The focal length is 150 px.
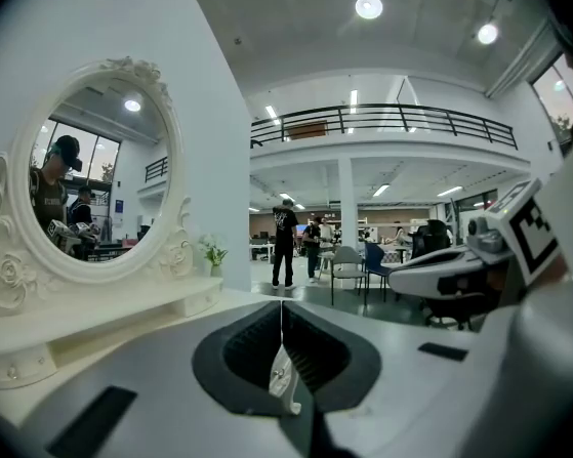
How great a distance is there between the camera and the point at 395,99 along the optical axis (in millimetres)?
3312

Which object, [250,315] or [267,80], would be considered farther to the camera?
[267,80]

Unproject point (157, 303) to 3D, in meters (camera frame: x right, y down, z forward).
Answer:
(-0.339, 0.203, 0.312)

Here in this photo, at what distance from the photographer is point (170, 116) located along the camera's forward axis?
0.41 meters

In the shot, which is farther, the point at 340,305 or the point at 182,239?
the point at 340,305

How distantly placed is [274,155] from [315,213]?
2.54 m

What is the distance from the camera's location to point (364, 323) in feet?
0.22

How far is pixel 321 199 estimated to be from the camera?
5219mm

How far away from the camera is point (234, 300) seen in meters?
0.58

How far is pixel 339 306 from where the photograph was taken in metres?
2.02

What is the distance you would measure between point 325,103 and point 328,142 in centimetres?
265.4

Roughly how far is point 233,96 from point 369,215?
4.83 m

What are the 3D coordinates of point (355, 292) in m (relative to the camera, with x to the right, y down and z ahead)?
(1.181, 1.094, 2.456)

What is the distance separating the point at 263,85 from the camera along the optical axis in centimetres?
327.9

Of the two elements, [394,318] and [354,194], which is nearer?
[394,318]

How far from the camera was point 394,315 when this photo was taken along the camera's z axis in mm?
1609

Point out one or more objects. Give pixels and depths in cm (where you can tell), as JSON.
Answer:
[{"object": "small plant", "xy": [213, 256], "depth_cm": 61.6}, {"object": "mirror", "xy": [93, 191]}]

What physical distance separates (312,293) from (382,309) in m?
1.18
